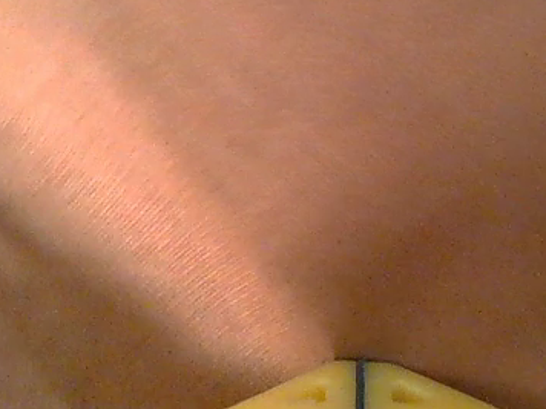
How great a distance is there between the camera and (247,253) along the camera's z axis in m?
0.09

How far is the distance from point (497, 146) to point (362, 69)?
2.0 cm

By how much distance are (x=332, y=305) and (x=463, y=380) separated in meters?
0.02

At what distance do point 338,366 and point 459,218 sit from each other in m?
0.03

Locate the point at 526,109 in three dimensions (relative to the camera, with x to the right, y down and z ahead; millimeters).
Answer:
(31, -11, 69)

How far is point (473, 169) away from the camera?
0.07 metres

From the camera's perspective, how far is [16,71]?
0.10m

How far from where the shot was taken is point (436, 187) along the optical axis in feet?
0.26

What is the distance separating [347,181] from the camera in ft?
0.28

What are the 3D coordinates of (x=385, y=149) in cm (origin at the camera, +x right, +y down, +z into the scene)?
(1.5, -0.7, 8.0)

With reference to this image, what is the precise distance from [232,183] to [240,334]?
0.03 meters

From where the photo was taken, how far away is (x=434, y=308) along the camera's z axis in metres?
0.09

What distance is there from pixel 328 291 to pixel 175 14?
0.05 meters

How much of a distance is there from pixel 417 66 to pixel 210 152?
1.33 inches

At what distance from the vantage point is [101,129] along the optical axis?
0.10 metres

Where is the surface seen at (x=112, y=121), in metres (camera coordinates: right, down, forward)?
(-0.024, -0.013, 0.096)

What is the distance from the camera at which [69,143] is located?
100mm

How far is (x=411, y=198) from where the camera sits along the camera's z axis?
80mm
